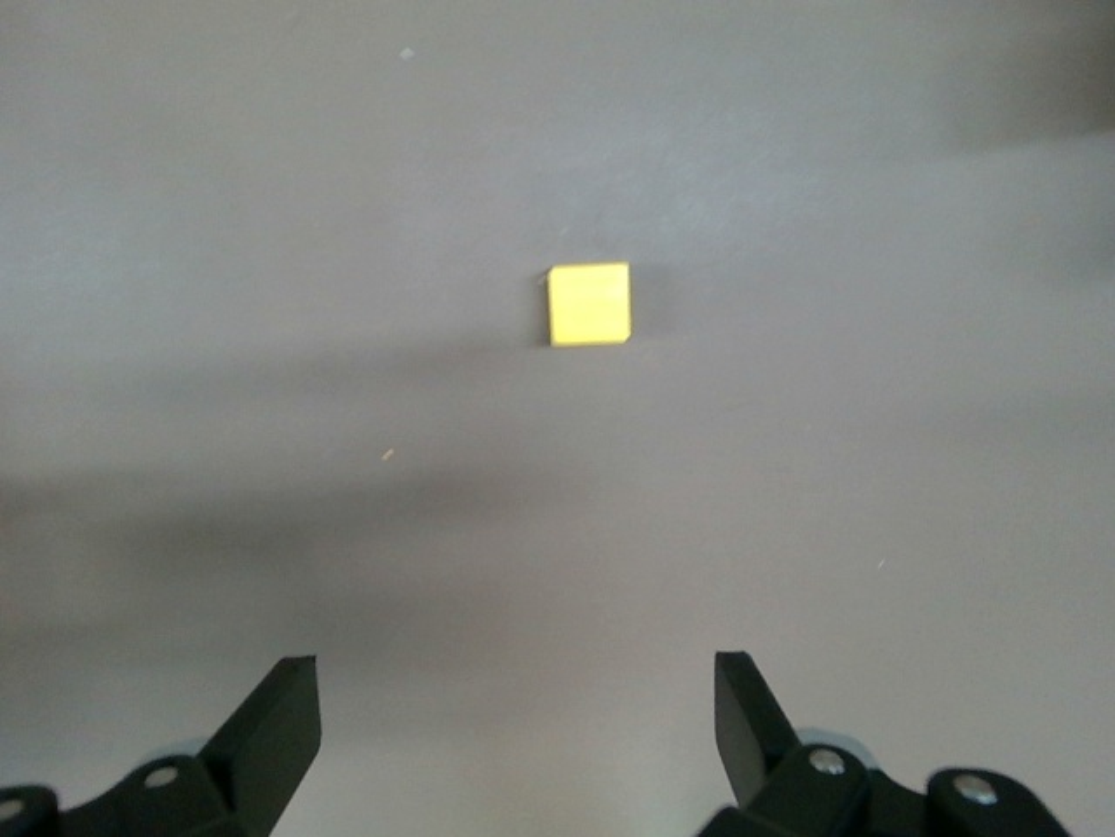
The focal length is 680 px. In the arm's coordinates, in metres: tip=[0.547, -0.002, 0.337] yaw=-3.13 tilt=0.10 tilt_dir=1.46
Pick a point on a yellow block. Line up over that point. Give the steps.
Yellow block: pixel (589, 295)
Going straight down, the gripper lands at: (547, 404)
Offset right in the image ≈ 0.029 m
Offset up in the image ≈ 0.081 m
Image right, in the arm's axes = (cos(yaw), sin(yaw)) = (cos(-3.13), sin(-3.13)) = (-1.000, -0.012)
Image up, in the arm's axes = (-sin(yaw), cos(yaw)) = (0.012, -1.000)
Move = offset right * image right + offset up * image up = 0.029 * (-1.000, -0.012) + 0.081 * (0.012, -1.000) = (-0.028, -0.081) m
Target = tip + move = (0.547, -0.002) + (-0.028, -0.081) = (0.519, -0.083) m
Length of the move = sqrt((-0.028)^2 + (-0.081)^2) = 0.086 m
Lined up already (within 0.02 m)? 0.086 >= 0.02, so no
